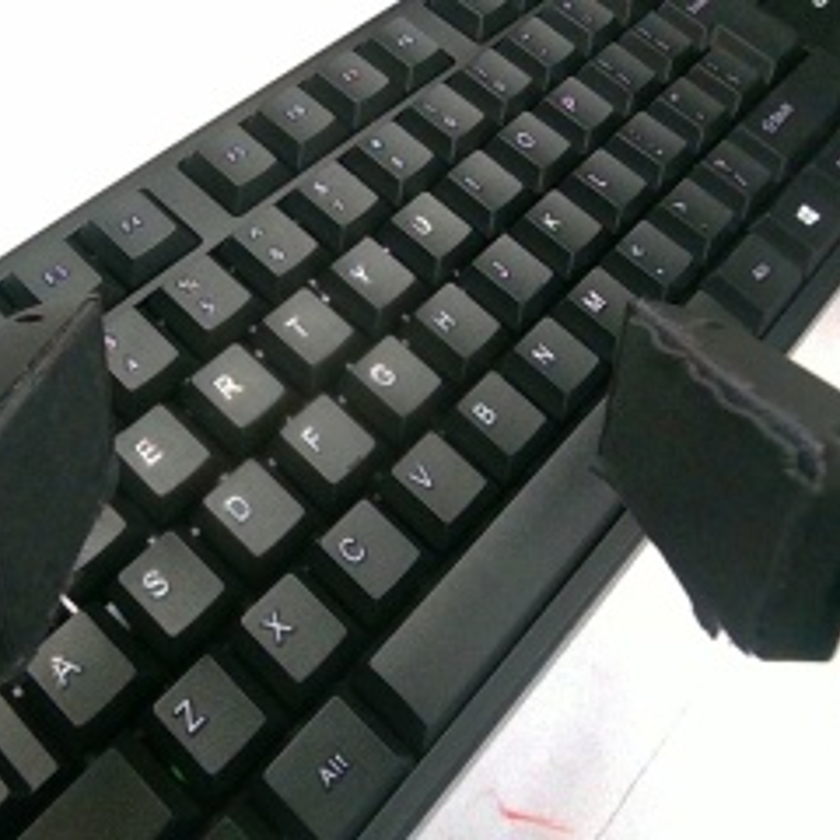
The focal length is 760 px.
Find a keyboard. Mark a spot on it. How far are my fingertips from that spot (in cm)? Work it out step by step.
Where the fingertips would meet: at (341, 387), depth: about 10.8 cm
Keyboard: at (516, 166), depth: about 17.5 cm
Forward = object depth - fingertip depth = 17.5 - 10.8 = 6.7 cm
Right of the fingertips: about 4.3 cm
Down from the fingertips: about -5.4 cm
Straight-line distance = sqrt(forward^2 + right^2 + down^2) = sqrt(6.7^2 + 4.3^2 + (-5.4)^2) = 9.6 cm
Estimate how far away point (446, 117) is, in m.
0.175
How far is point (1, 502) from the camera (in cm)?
7.7
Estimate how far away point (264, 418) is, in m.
0.140
